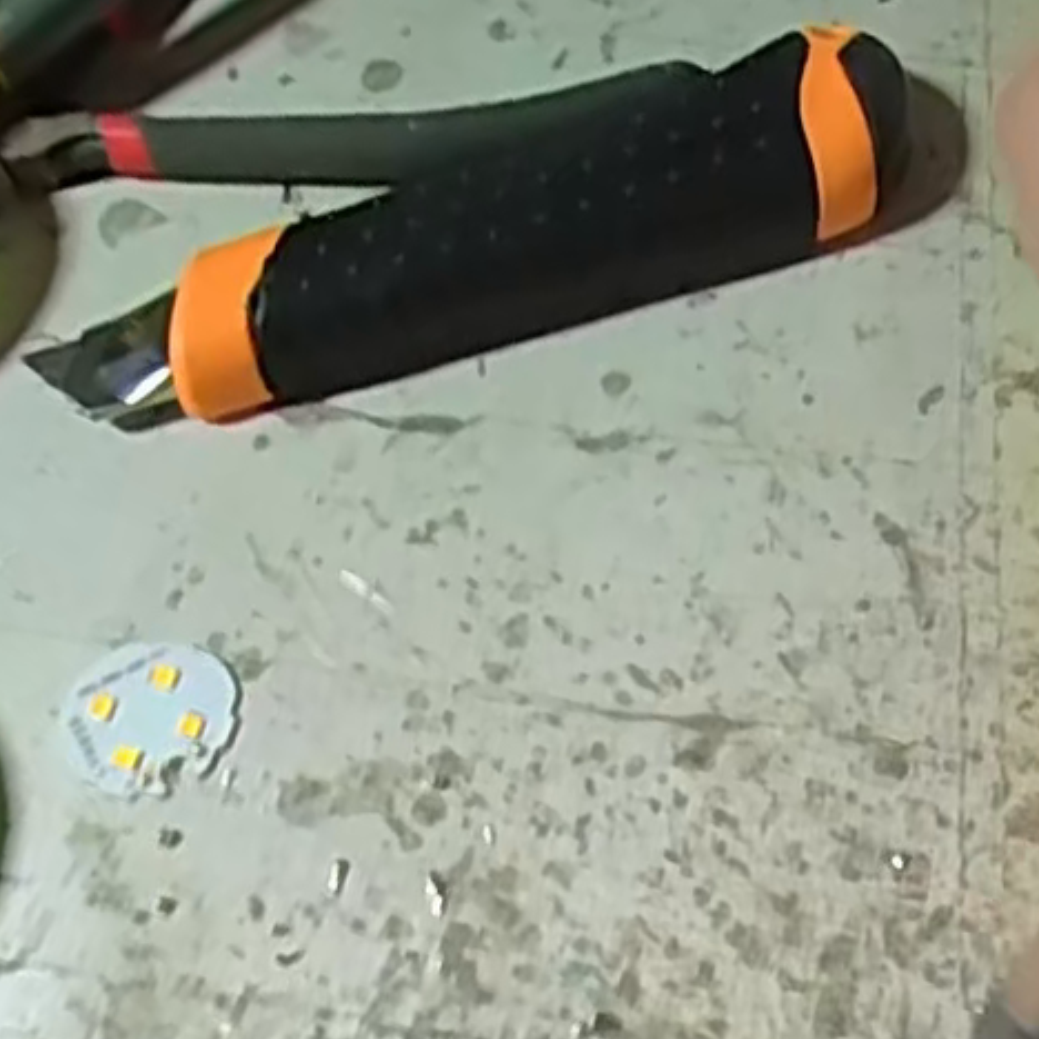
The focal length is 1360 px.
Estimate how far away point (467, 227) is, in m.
0.22
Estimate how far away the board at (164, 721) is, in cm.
19.6
